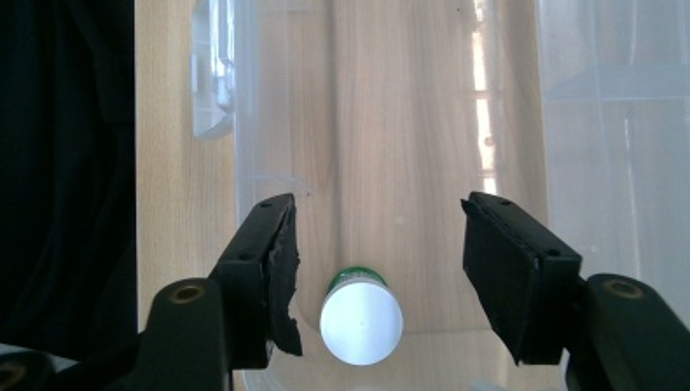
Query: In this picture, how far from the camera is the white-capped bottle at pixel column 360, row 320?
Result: 18.3cm.
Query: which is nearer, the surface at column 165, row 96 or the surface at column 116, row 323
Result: The surface at column 165, row 96.
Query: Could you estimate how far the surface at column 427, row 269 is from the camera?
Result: 24.1cm.
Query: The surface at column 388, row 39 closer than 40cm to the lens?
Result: Yes.
